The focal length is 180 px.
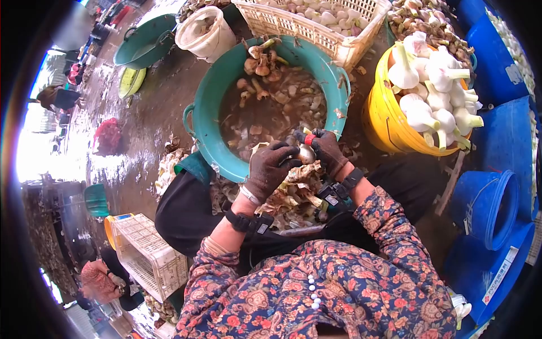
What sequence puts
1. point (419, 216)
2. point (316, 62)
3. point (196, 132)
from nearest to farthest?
point (419, 216) < point (316, 62) < point (196, 132)

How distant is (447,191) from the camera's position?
441mm

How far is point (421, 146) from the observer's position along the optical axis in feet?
0.98

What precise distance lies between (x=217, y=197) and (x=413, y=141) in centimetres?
74.3

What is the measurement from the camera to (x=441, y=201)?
0.46 metres

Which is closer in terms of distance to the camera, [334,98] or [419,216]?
[419,216]

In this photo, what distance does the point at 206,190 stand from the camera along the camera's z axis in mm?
541

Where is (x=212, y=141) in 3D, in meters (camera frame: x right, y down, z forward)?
(-0.273, -0.114, 0.608)

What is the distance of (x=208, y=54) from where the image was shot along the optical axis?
0.62m

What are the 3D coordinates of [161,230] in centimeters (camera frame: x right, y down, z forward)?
(-34.3, 16.1, 37.0)

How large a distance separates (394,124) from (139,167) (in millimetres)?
1418

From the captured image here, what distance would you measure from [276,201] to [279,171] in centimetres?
21.6

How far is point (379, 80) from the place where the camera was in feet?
1.03

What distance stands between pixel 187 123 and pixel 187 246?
1.399 feet

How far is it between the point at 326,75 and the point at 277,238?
54.1cm

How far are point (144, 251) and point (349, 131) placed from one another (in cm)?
112.7

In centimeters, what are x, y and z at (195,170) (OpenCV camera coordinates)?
(-31.0, -0.4, 54.8)

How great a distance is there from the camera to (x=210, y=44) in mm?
563

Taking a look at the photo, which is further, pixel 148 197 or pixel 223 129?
pixel 148 197

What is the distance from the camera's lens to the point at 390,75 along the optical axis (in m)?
0.27

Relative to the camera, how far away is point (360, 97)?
61.8 cm

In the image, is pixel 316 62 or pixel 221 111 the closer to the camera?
pixel 316 62

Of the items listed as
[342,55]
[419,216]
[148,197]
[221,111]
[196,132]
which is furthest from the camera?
[148,197]
